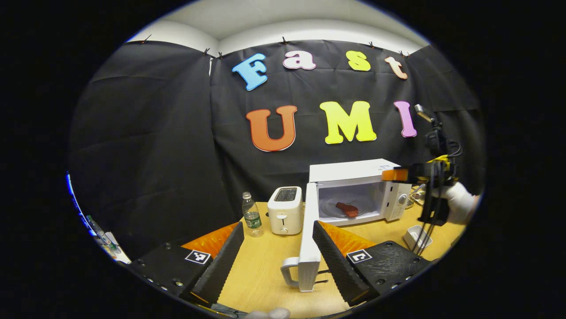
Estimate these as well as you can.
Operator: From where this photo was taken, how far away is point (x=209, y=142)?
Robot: 28.7in
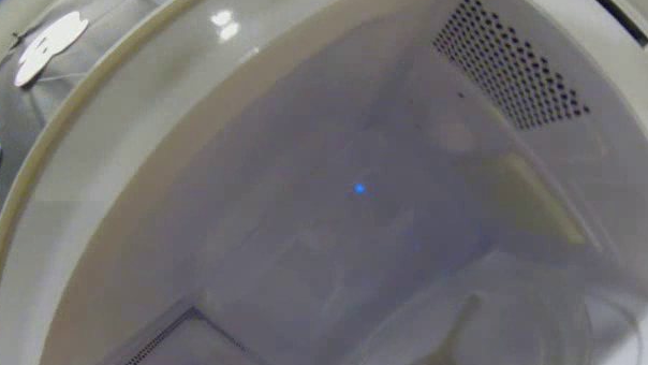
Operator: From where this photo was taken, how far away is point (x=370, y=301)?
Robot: 12.4in
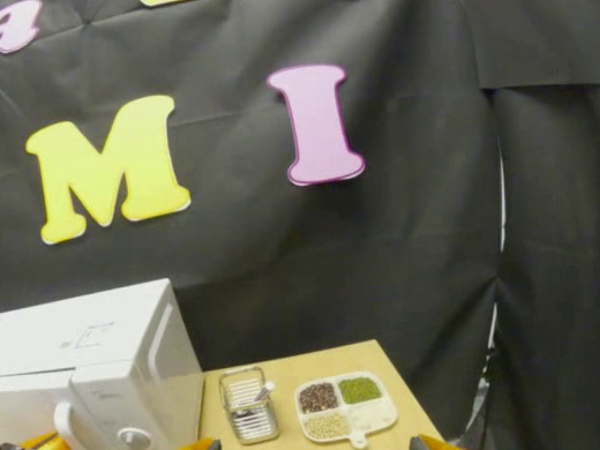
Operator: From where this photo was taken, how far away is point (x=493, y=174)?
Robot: 33.8in
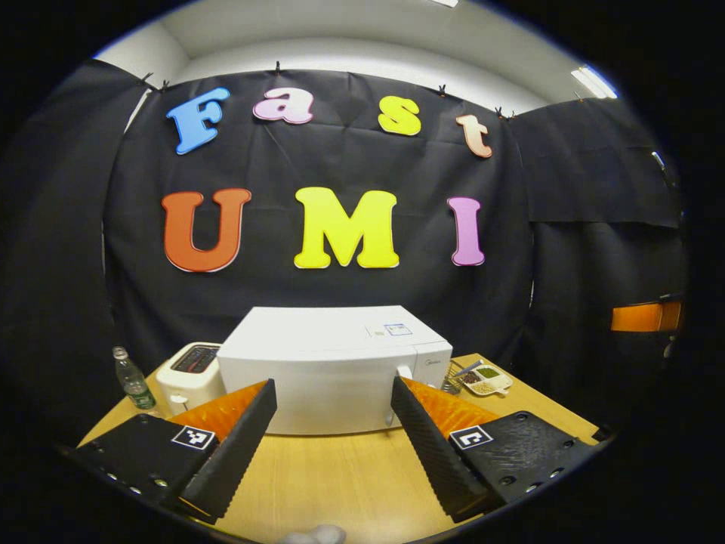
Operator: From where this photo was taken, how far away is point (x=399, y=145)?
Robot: 30.9in
